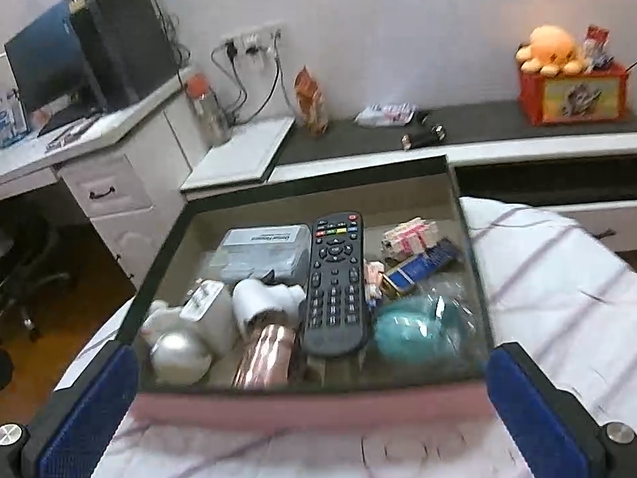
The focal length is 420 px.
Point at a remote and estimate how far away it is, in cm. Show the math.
Location: (334, 282)
Endpoints: (307, 282), (366, 288)
Span in the image = sqrt((366 - 307)^2 + (288 - 282)^2) = 59 px
Actual span: about 4.4 cm
Depth = focal length * actual span / span in the image = 420 * 4.4 / 59 = 31.3 cm
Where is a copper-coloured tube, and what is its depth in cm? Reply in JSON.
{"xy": [266, 357], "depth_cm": 26.8}
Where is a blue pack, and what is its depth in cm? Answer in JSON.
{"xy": [419, 265], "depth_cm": 30.9}
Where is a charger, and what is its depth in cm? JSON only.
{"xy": [209, 306], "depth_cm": 31.1}
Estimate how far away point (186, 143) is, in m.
1.339
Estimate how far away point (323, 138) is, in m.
1.334
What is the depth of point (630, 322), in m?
0.233
